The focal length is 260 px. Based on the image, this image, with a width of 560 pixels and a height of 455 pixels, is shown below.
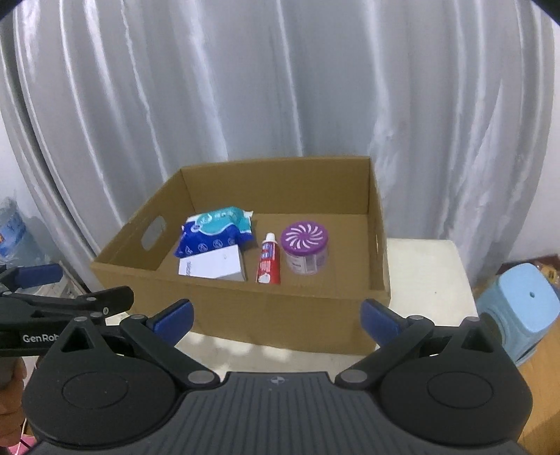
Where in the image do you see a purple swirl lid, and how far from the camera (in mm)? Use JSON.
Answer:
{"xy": [306, 250], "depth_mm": 330}

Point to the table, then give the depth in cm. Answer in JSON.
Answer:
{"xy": [423, 273], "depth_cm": 33.2}

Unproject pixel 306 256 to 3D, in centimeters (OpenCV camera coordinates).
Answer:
(3.2, 2.2, 33.4)

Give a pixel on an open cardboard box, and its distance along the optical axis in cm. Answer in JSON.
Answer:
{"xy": [280, 311], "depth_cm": 23.5}

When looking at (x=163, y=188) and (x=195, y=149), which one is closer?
(x=163, y=188)

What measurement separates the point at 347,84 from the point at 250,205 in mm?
293

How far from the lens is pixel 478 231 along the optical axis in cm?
53.8

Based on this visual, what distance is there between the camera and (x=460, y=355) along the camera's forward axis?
57 mm

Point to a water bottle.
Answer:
[13, 234]

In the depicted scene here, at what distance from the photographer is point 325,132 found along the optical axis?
0.479m

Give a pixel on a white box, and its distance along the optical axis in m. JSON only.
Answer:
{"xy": [211, 267], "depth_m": 0.346}

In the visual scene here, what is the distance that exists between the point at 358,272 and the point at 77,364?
1.139 ft

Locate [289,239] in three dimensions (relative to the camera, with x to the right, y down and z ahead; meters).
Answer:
(0.011, 0.001, 0.350)

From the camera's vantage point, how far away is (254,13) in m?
0.330

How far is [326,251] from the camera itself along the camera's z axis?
35.3 cm

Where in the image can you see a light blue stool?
(521, 308)

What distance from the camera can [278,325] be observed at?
0.831 ft

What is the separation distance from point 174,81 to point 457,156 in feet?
2.025

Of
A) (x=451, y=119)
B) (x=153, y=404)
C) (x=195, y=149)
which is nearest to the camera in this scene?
(x=153, y=404)

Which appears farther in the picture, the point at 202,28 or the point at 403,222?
the point at 403,222

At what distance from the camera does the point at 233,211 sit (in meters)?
0.418

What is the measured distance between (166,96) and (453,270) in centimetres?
63.7

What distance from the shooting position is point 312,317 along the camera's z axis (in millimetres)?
233
